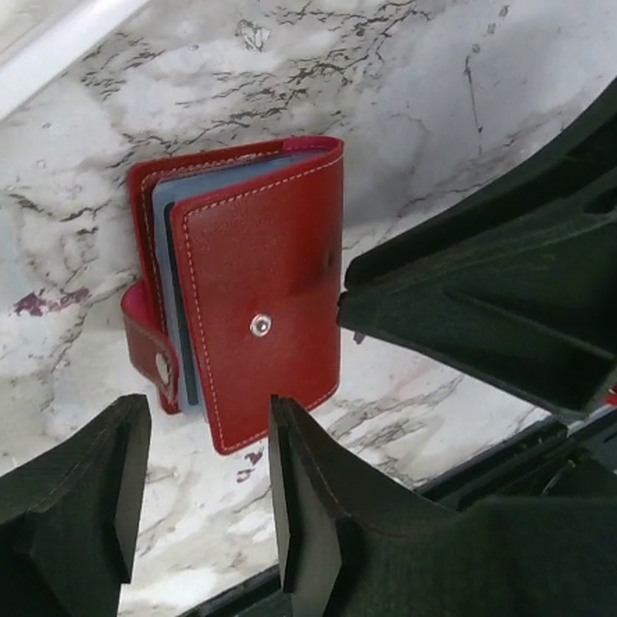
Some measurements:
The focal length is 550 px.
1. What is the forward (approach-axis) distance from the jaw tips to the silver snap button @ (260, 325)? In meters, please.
0.047 meters from the fingertips.
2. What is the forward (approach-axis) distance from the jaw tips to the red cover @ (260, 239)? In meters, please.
0.057 meters from the fingertips.
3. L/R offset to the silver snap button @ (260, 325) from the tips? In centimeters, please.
Something like 1.7 centimeters to the right.
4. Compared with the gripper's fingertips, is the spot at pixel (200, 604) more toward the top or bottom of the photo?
The spot at pixel (200, 604) is nearer the bottom of the photo than the gripper's fingertips.
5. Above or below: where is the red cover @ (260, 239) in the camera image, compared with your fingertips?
In the camera image, the red cover @ (260, 239) is above the fingertips.
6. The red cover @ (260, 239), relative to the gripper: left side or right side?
From what I can see, right.
